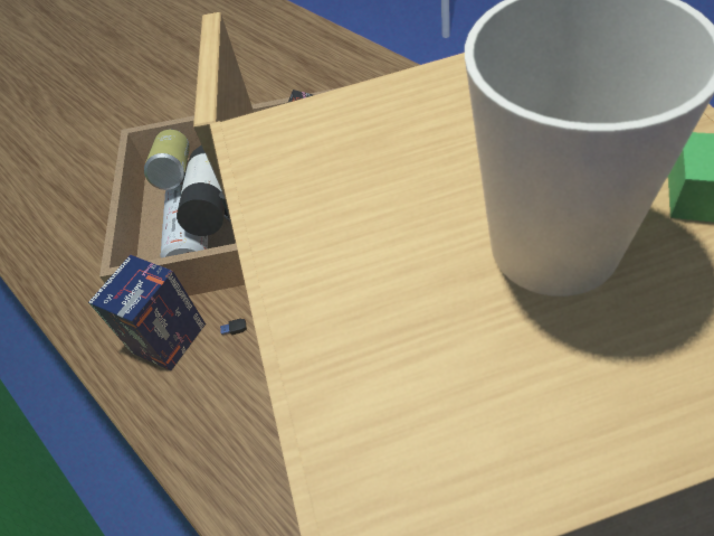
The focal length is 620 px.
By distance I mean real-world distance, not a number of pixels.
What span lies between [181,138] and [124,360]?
34.7 centimetres

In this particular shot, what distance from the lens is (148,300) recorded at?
0.724 meters

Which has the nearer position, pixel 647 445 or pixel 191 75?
pixel 647 445

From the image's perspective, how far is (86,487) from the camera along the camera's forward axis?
1383mm

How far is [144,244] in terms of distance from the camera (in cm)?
94.3

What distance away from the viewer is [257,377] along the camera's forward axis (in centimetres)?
78.0

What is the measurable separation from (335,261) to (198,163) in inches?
24.55

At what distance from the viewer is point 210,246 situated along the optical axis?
922 millimetres

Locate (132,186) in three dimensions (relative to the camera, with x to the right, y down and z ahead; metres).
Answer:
(-0.347, -0.126, 0.969)

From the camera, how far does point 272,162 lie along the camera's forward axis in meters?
0.356

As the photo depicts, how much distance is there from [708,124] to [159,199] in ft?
2.757

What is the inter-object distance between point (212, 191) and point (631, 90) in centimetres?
65.8

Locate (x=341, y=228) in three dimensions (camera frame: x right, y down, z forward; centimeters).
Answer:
(-0.8, -2.0, 31.8)

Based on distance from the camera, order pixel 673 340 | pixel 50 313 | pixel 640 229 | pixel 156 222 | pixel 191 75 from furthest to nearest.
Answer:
pixel 191 75 > pixel 156 222 > pixel 50 313 > pixel 640 229 > pixel 673 340

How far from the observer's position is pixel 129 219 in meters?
0.928

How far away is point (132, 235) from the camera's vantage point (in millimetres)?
928

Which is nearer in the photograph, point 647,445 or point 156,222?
point 647,445
